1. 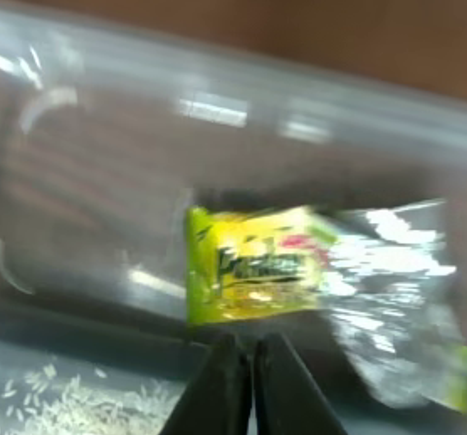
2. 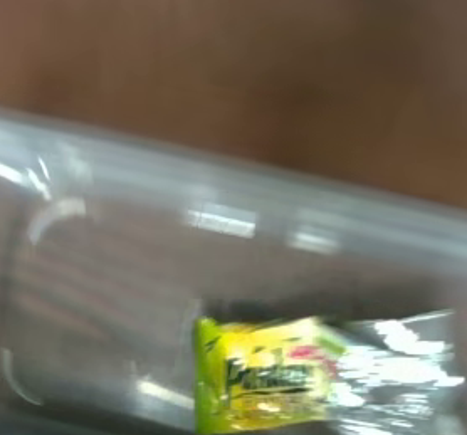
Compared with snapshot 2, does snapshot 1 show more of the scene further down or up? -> Down
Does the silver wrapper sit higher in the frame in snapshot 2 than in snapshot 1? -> No
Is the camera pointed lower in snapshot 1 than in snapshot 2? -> Yes
